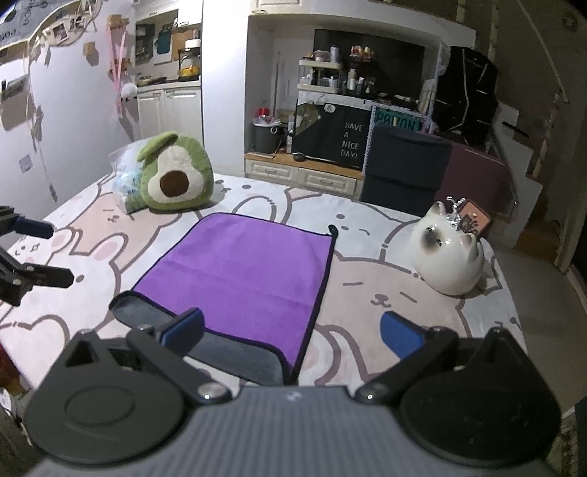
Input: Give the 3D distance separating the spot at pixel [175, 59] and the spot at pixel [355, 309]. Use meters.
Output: 3.197 m
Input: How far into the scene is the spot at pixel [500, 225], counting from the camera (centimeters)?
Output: 188.4 cm
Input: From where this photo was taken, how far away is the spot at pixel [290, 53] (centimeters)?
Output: 202.2 cm
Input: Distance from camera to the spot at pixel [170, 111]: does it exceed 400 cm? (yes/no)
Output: no
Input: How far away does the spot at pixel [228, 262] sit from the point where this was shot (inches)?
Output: 18.5 in
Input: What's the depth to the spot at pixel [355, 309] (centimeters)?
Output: 41.4 cm
